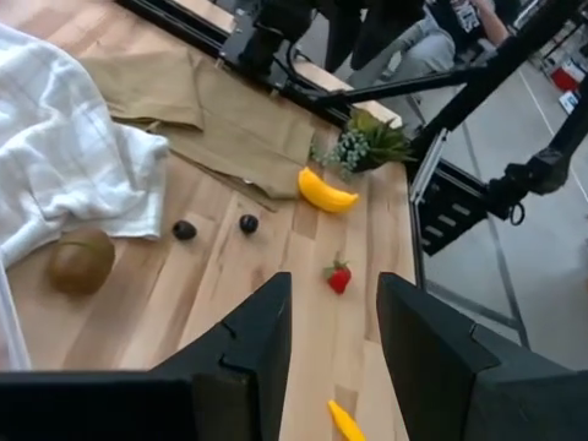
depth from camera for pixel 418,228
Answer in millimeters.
731 millimeters.
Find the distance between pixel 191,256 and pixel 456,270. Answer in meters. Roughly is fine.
2.28 meters.
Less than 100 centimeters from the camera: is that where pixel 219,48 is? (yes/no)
Yes.
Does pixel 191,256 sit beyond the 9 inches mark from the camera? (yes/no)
Yes.
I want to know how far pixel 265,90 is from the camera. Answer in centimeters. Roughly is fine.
75 centimeters.
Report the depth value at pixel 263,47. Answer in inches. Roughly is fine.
28 inches.
